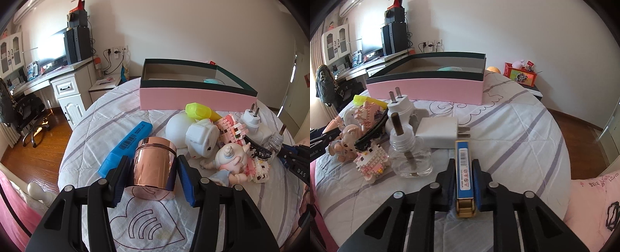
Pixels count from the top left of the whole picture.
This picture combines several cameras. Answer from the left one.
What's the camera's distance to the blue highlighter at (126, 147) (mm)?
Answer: 142 mm.
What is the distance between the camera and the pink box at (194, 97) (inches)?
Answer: About 8.3 in.
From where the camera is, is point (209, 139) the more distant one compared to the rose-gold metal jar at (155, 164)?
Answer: yep
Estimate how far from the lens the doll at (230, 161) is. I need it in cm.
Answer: The depth is 9.8 cm.
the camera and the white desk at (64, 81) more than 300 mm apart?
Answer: yep
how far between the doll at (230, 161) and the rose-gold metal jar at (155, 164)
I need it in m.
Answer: Close to 0.077 m.
